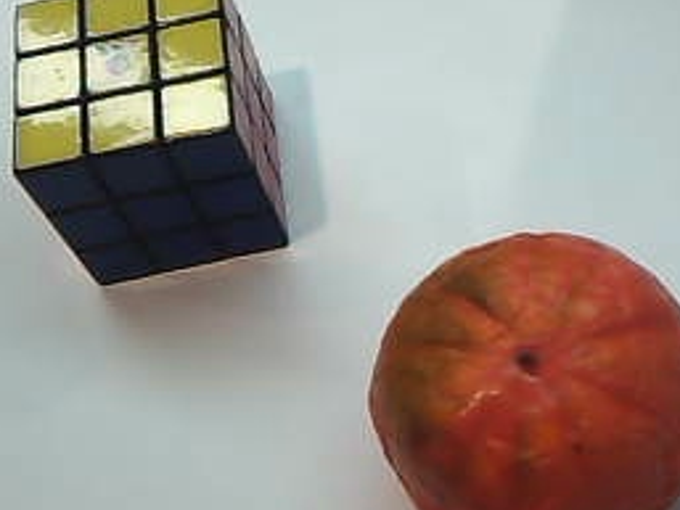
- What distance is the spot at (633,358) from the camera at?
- 23.7 cm
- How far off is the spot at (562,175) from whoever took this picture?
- 33.9 cm
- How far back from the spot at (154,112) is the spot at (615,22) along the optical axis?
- 6.0 cm
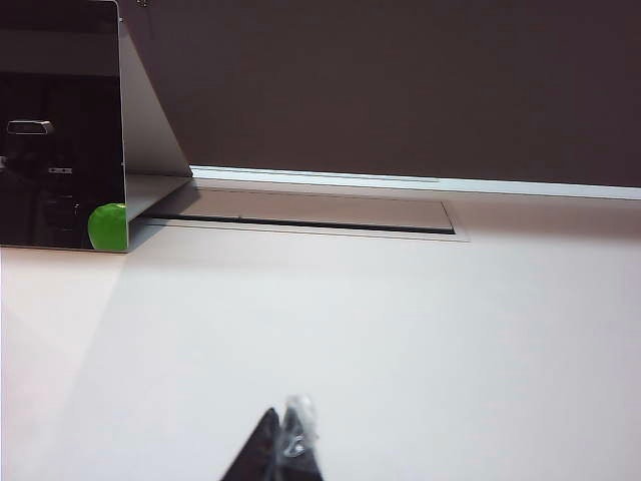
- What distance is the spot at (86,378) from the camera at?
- 30.9 cm
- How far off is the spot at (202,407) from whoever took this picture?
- 29.2 cm
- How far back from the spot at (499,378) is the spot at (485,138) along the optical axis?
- 28.5 cm
